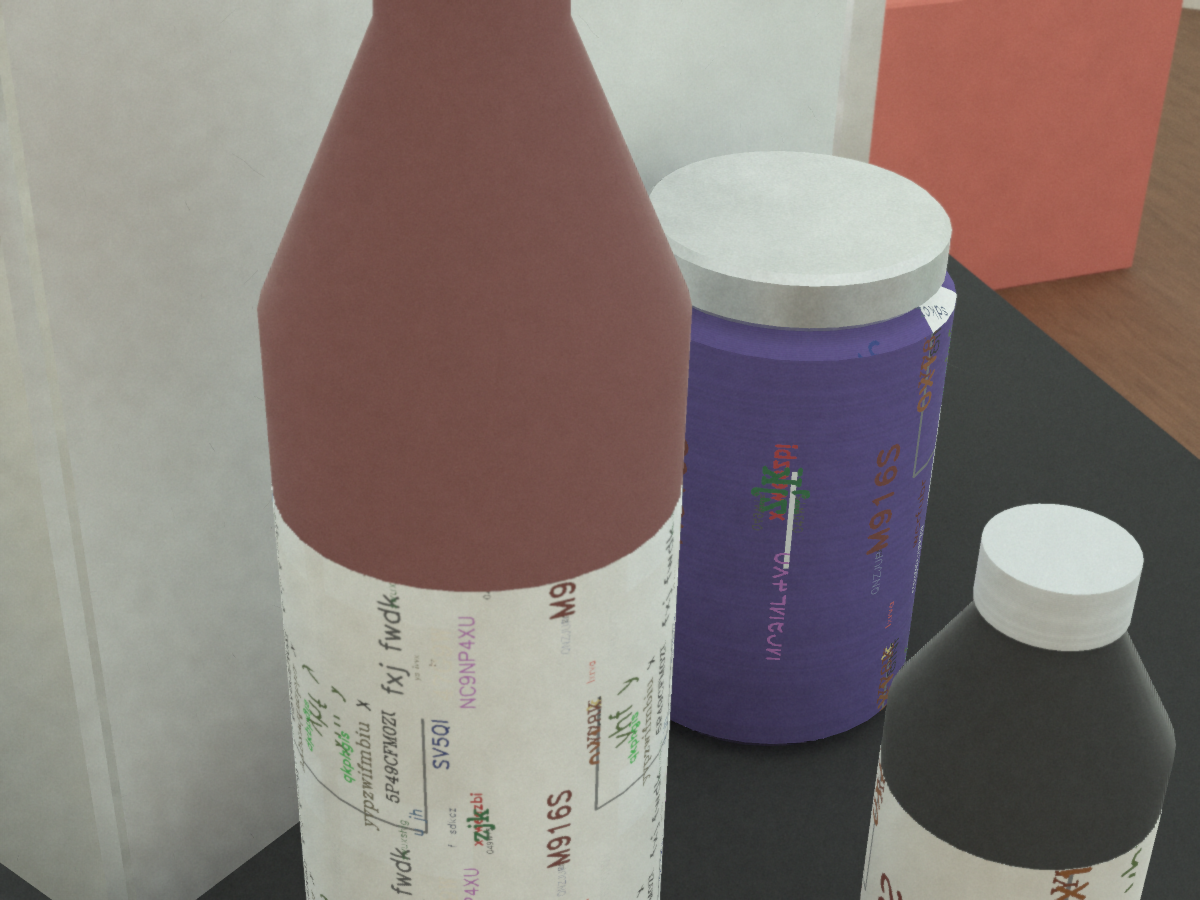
the bottle at pixel (1026, 729) depth value = 35 centimeters
measured depth of the jar at pixel (802, 436) = 45 centimeters
the point at (99, 888) depth estimate = 43 centimeters
front-most of the point at (14, 854), the point at (749, 83) = the point at (14, 854)
the point at (1031, 178) observed depth = 228 centimeters
more distant: the point at (1070, 175) or the point at (572, 602) = the point at (1070, 175)
camera depth of the point at (492, 574) = 31 centimeters
